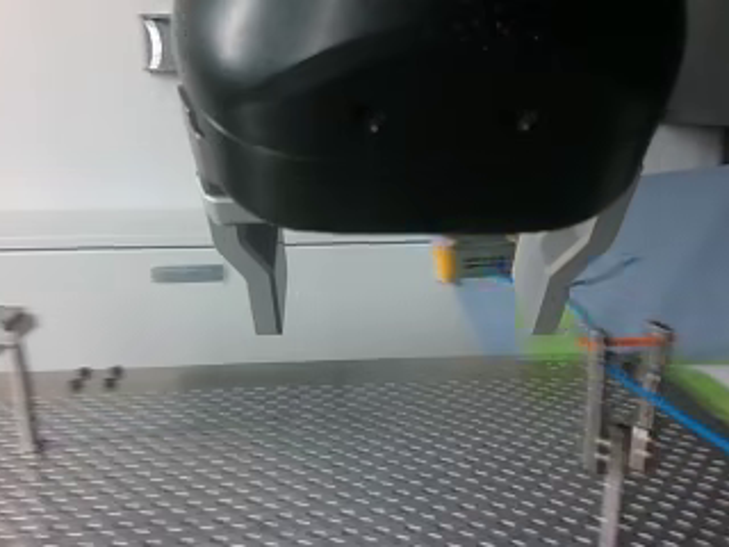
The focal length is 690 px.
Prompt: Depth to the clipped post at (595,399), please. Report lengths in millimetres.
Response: 293

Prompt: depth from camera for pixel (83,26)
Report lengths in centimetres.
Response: 125

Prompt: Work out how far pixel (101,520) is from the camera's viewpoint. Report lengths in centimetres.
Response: 43

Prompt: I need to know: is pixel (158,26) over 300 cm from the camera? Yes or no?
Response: No

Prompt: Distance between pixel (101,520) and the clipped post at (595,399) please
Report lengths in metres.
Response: 0.32

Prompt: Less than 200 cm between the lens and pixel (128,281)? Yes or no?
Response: Yes

